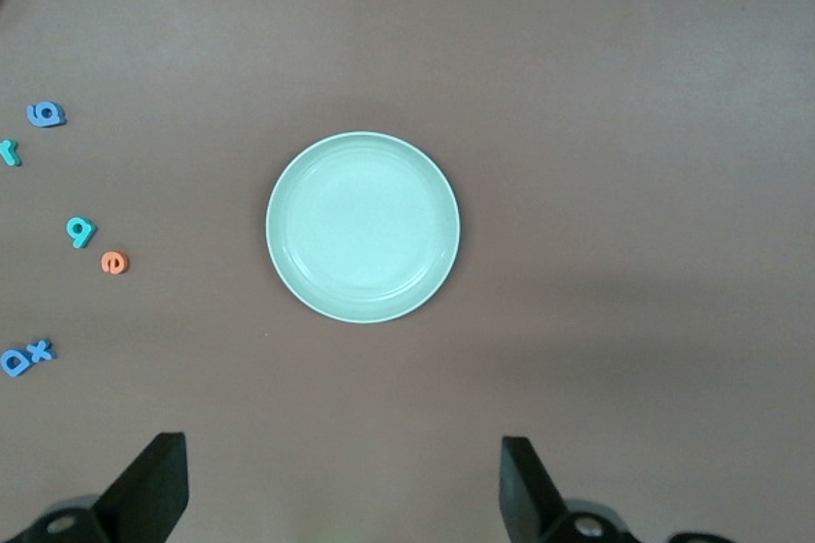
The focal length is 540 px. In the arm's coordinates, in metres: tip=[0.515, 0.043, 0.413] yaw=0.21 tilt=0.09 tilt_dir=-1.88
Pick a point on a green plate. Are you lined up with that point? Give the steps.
Green plate: pixel (363, 225)
Going straight down, the gripper lands at: (387, 235)
Gap right in the picture ≈ -0.025 m
Gap up in the picture ≈ 0.011 m
Picture right, in the arm's axes = (cos(yaw), sin(yaw)) = (cos(0.21), sin(0.21)) = (0.978, 0.208)
Picture up, in the arm's axes = (-sin(yaw), cos(yaw)) = (-0.208, 0.978)
Move = gap right × picture right + gap up × picture up = -0.025 × (0.978, 0.208) + 0.011 × (-0.208, 0.978) = (-0.027, 0.006) m
Target = tip + move = (0.515, 0.043) + (-0.027, 0.006) = (0.488, 0.049) m
Distance to move = √((-0.027)² + 0.006²) = 0.028 m
Lined up (within 0.02 m)? 0.028 ≥ 0.02, so no
